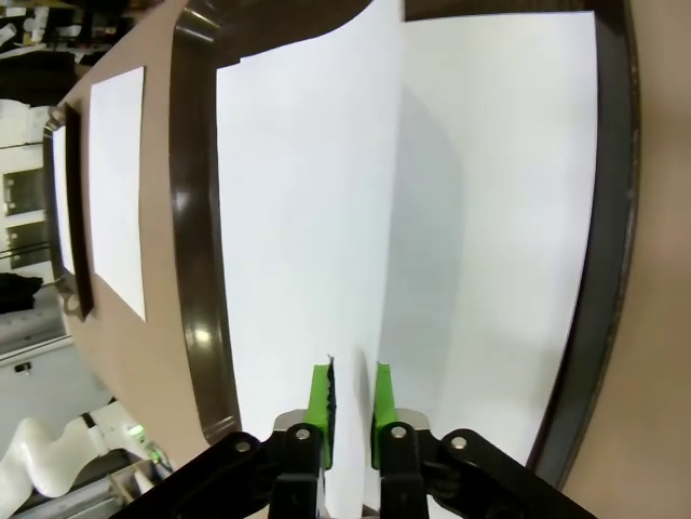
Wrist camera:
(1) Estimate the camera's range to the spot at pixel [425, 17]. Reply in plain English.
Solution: It's about 5.9 inches away.
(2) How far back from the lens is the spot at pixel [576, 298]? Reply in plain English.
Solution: Somewhere near 5.3 inches.
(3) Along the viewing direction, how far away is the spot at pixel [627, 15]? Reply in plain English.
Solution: Its depth is about 3.3 inches.
